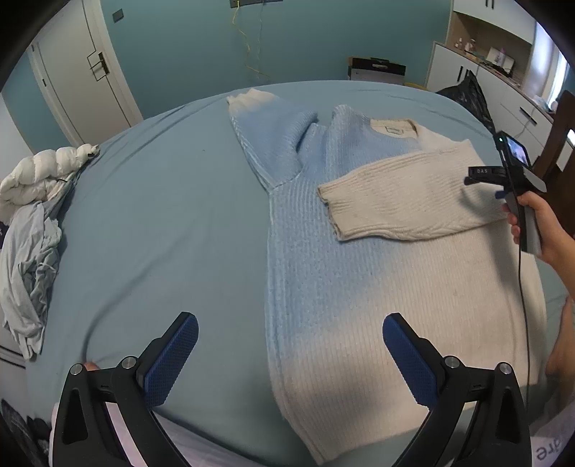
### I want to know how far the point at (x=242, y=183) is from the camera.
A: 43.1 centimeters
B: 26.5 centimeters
A

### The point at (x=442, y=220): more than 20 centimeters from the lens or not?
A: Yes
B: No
A

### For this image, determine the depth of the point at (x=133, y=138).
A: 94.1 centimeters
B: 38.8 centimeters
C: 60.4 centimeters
C

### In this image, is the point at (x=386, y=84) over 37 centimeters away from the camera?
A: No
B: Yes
B

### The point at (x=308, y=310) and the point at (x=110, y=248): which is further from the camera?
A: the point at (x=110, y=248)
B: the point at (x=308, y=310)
A

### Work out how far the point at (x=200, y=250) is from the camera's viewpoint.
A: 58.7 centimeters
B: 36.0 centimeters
B

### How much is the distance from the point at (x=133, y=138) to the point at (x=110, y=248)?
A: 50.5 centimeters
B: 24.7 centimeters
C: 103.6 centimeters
A

